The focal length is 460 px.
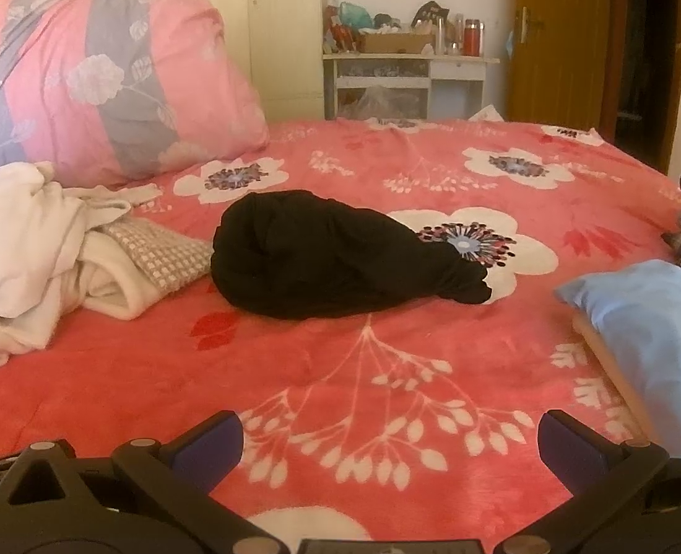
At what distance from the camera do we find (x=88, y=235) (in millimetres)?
472

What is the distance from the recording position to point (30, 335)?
0.41 meters

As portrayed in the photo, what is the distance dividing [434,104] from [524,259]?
1803 millimetres

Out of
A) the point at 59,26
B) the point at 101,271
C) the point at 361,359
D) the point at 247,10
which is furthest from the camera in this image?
the point at 247,10

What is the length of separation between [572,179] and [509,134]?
0.36 meters

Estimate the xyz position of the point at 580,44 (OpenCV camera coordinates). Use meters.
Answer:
(1.205, -1.245, 1.962)

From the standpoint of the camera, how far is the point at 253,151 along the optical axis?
100.2 centimetres

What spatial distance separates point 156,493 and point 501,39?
2435mm

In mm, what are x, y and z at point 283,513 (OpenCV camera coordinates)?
(-37, 139, 248)

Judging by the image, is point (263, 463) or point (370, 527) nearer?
point (370, 527)

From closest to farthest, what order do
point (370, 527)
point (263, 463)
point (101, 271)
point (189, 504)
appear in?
point (189, 504), point (370, 527), point (263, 463), point (101, 271)

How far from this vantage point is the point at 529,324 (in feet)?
1.32

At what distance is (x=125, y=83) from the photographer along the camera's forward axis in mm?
758

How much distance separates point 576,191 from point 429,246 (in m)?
0.45

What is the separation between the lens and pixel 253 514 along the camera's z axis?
24.9 cm

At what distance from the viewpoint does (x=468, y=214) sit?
0.64 m

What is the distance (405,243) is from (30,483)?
39.6 cm

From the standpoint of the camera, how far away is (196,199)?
0.78 metres

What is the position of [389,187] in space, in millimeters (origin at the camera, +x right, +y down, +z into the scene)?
(79, -147, 746)

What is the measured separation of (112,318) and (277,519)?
0.31 m

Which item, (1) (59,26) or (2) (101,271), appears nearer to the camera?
(2) (101,271)

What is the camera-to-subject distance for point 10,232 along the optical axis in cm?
42.0

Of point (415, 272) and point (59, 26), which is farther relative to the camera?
point (59, 26)
